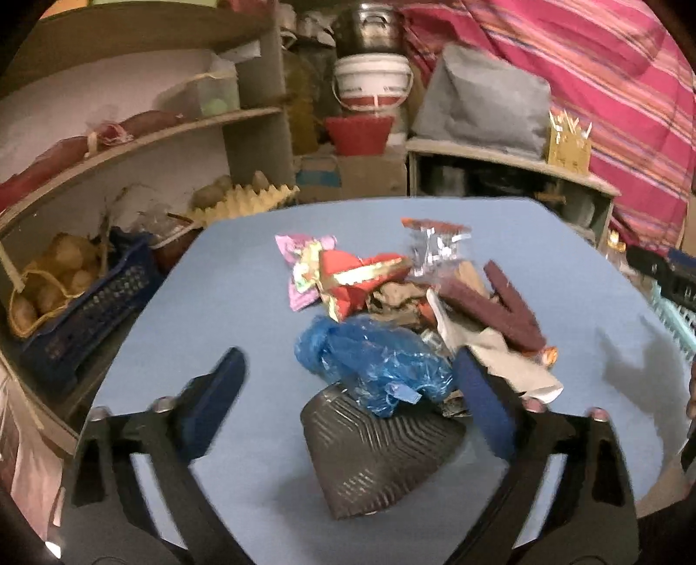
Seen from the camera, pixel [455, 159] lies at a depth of 835 mm.
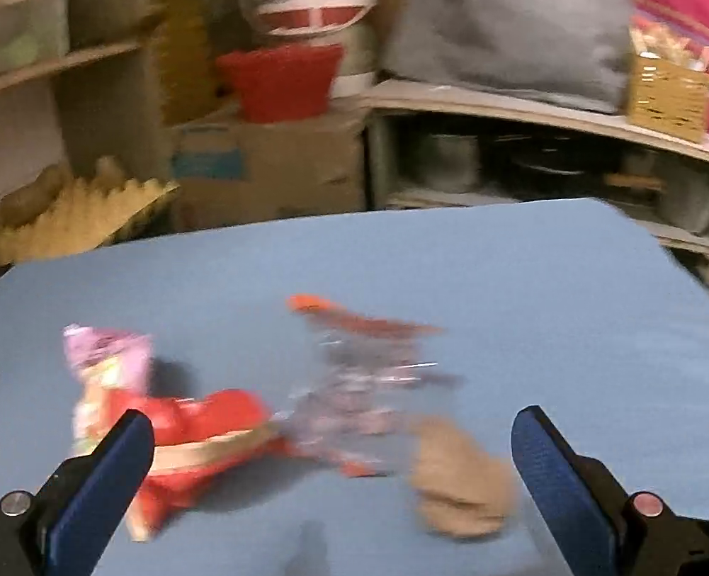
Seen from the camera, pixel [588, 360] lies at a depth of 267 mm.
